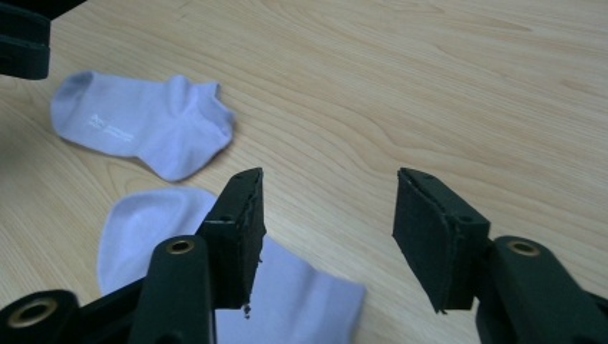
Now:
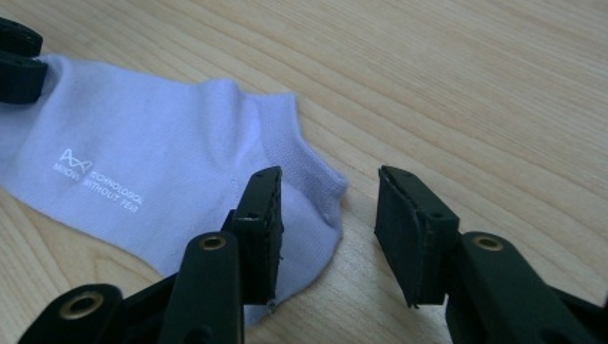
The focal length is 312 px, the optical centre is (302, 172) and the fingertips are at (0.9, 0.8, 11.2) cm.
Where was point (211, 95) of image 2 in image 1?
[171, 84]
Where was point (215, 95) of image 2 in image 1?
[173, 84]
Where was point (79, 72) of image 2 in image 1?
[101, 78]
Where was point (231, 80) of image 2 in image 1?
[183, 76]
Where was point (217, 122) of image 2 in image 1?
[174, 96]
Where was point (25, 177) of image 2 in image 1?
[73, 128]
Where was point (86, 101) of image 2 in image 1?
[105, 92]
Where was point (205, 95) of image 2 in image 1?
[169, 85]
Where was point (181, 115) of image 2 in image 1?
[157, 97]
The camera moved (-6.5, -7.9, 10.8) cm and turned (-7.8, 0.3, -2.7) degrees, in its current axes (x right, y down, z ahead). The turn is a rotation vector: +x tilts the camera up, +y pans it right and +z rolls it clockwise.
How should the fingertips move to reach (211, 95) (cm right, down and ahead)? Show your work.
In image 1: (171, 84)
Lens distortion: small
With the camera's turn undone = (171, 84) rotated by (7.8, -0.3, 2.7) degrees = (168, 29)
Shift in y = 29 - 95 = -66 px
Pixels from centre = 29 - 172 = -143 px
Depth = (focal length × move down - pixels from centre × move ahead) / shift = (312 × (-7.9) - (-143) × 10.8) / (-66) = (-2464.8 - (-1544.4)) / (-66) = -920.4 / (-66) = 13.9 cm
Right of the camera = (x - centre x) × depth / focal length = (211 - 302) × 13.9 / 312 = -4.1 cm
Down from the camera = (y - centre y) × depth / focal length = (95 - 172) × 13.9 / 312 = -3.4 cm
Offset = (right, down, depth) - fingertips = (-4.1, -3.4, 13.9) - (0.9, 0.8, 11.2) = (-5.0, -4.2, 2.7) cm
Between the fingers? no
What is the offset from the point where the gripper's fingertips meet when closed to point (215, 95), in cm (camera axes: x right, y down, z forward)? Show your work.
In image 1: (173, 84)
Lens distortion: small
With the camera's turn undone = (173, 84) rotated by (7.8, -0.3, 2.7) degrees = (170, 29)
Shift in y = 29 - 95 = -66 px
Pixels from centre = 29 - 172 = -143 px
Depth = (focal length × move down - pixels from centre × move ahead) / shift = (312 × (-7.9) - (-143) × 10.8) / (-66) = (-2464.8 - (-1544.4)) / (-66) = -920.4 / (-66) = 13.9 cm
Right of the camera = (x - centre x) × depth / focal length = (215 - 302) × 13.9 / 312 = -3.9 cm
Down from the camera = (y - centre y) × depth / focal length = (95 - 172) × 13.9 / 312 = -3.4 cm
Offset = (right, down, depth) - fingertips = (-3.9, -3.4, 13.9) - (0.9, 0.8, 11.2) = (-4.8, -4.2, 2.7) cm
Between the fingers? no
